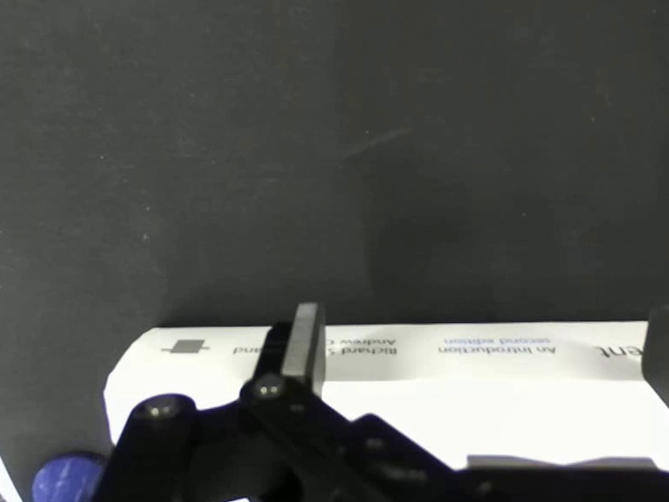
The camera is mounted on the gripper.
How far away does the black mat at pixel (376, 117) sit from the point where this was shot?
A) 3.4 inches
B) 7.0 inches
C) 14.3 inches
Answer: B) 7.0 inches
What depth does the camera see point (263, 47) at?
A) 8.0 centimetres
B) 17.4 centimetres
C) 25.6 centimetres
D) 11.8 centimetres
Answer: B) 17.4 centimetres
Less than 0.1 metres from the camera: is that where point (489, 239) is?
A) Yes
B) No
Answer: B) No
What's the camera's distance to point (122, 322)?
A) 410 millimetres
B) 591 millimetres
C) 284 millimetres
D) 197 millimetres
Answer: D) 197 millimetres
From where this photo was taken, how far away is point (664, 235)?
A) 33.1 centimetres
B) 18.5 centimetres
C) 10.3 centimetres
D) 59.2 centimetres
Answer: B) 18.5 centimetres
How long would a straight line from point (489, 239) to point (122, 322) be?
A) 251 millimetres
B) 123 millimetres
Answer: B) 123 millimetres
